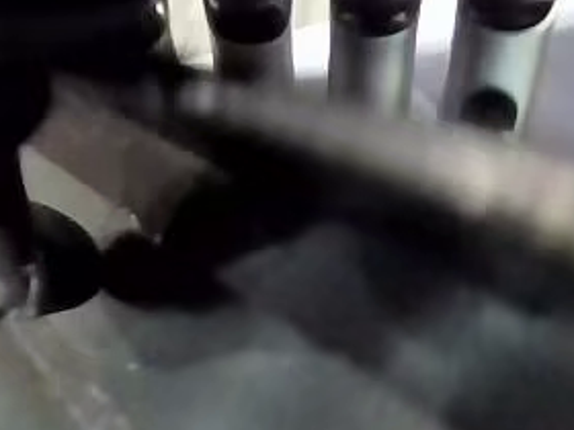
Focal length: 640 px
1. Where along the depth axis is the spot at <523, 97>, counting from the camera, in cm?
12.3 centimeters
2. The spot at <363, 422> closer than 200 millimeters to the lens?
yep
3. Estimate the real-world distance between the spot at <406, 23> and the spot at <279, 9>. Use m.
0.022 meters
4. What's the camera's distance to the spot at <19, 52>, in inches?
2.6 inches
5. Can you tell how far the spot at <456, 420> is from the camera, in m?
0.082 meters
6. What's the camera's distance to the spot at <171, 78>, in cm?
11.5 centimeters
